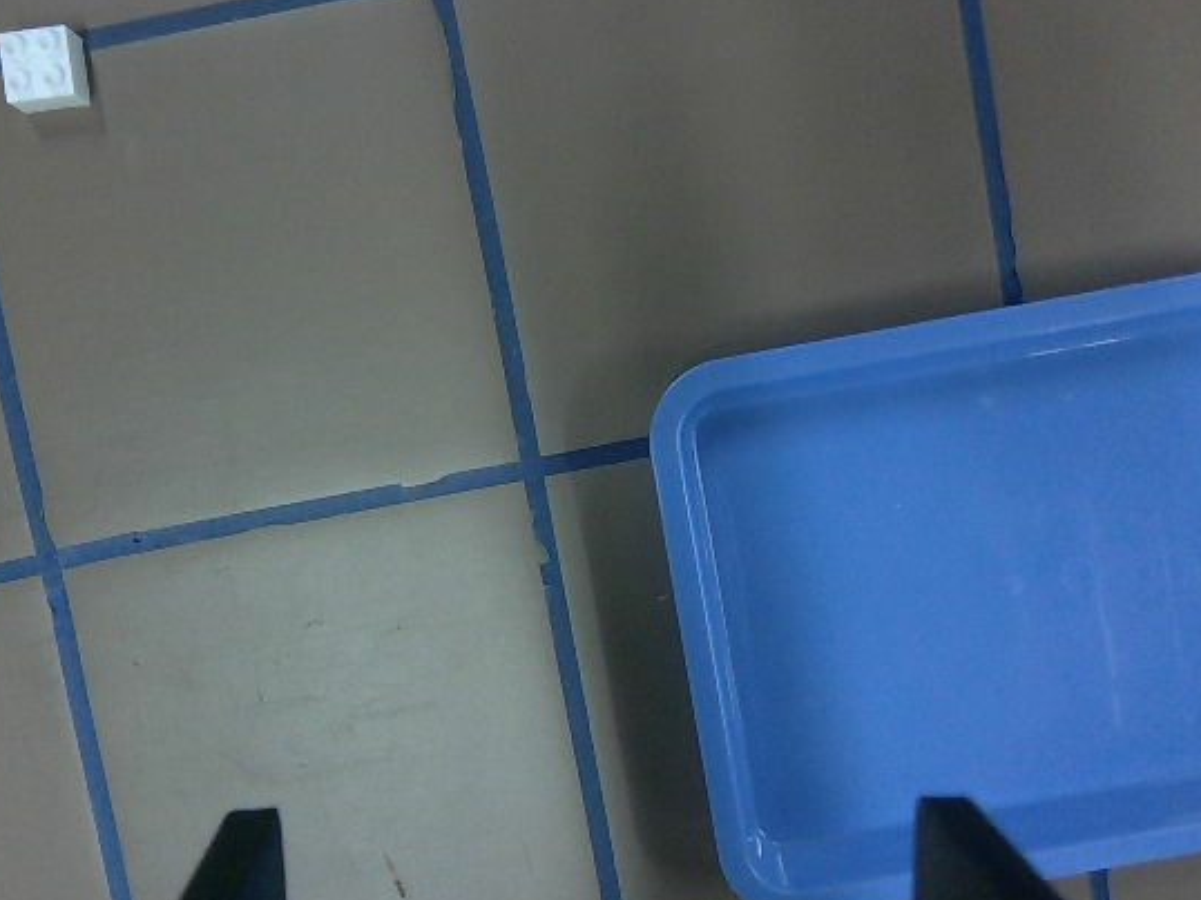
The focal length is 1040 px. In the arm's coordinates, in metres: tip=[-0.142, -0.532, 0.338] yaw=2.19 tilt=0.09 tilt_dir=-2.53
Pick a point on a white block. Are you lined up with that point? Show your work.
White block: pixel (45, 72)
Going straight down, the gripper lands at: (542, 557)
Offset right in the image ≈ -0.223 m
Offset up in the image ≈ 0.229 m
Image right, in the arm's axes = (cos(yaw), sin(yaw)) = (cos(2.19), sin(2.19)) = (-0.580, 0.814)
Image up, in the arm's axes = (-sin(yaw), cos(yaw)) = (-0.814, -0.580)
Move = offset right × image right + offset up × image up = -0.223 × (-0.580, 0.814) + 0.229 × (-0.814, -0.580) = (-0.057, -0.314) m
Goal = tip + move = (-0.142, -0.532) + (-0.057, -0.314) = (-0.199, -0.846) m
Distance to move = √((-0.057)² + (-0.314)²) = 0.319 m
Lined up (within 0.02 m)? 0.319 ≥ 0.02, so no
